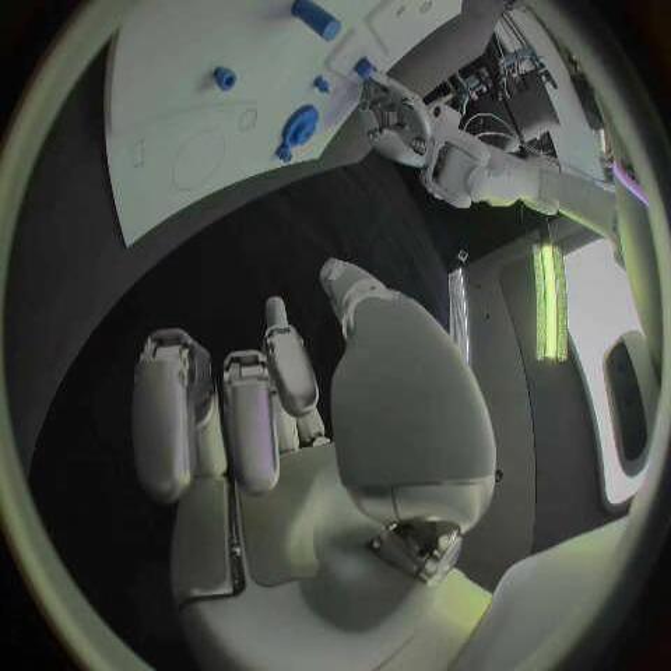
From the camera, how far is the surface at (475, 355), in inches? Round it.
Around 71 inches
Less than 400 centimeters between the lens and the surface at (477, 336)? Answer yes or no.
Yes
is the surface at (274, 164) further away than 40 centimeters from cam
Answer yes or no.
No
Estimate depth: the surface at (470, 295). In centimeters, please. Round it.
Around 220 centimeters
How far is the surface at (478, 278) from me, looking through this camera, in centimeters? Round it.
Around 218 centimeters
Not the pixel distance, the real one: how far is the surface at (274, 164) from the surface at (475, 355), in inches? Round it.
Around 93 inches
